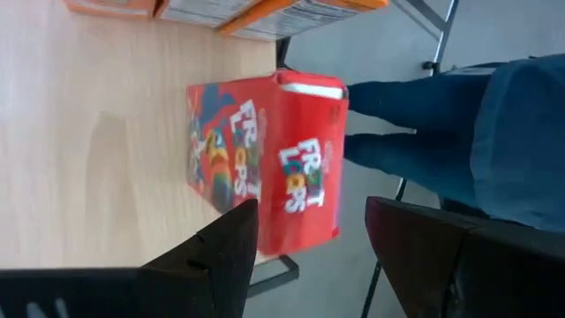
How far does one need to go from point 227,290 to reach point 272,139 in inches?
2.05

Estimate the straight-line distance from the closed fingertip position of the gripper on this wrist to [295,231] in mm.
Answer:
10

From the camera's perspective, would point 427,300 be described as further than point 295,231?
No

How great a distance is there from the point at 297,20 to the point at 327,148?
0.299 feet

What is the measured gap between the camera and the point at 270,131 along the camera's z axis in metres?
0.103

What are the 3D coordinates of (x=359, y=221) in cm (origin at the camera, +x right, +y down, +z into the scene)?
(43.4, 34.7, 165.6)

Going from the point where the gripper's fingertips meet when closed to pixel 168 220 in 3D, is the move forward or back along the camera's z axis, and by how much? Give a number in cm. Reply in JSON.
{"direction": "forward", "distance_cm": 10.4}

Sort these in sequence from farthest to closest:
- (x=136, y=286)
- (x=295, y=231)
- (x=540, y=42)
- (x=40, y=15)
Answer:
(x=540, y=42)
(x=40, y=15)
(x=295, y=231)
(x=136, y=286)

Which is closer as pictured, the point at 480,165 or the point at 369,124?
the point at 480,165

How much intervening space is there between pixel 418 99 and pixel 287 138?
0.887 m

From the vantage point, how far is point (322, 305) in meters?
1.619

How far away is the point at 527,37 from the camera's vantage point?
7.926 ft

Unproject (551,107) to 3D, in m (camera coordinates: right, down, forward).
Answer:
(0.482, -0.098, 0.512)

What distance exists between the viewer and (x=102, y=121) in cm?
17.9

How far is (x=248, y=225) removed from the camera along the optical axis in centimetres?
8.9

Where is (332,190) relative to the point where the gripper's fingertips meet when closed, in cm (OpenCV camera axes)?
(0.9, -0.8, 0.3)

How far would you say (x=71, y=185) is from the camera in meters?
0.176

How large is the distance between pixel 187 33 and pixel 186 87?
37 millimetres

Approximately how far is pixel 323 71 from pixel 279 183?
1412 millimetres

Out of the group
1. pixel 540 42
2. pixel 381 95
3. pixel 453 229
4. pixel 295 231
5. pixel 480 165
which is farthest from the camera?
pixel 540 42

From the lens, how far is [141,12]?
0.521 feet

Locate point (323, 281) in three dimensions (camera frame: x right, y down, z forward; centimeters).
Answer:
(21.6, 66.8, 158.8)

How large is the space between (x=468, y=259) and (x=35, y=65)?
0.706ft

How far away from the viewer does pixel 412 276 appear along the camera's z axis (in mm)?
74

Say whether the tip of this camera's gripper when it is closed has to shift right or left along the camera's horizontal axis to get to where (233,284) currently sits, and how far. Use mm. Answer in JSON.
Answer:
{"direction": "left", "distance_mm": 23}

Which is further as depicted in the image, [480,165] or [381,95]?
[381,95]

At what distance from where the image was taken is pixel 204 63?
207mm
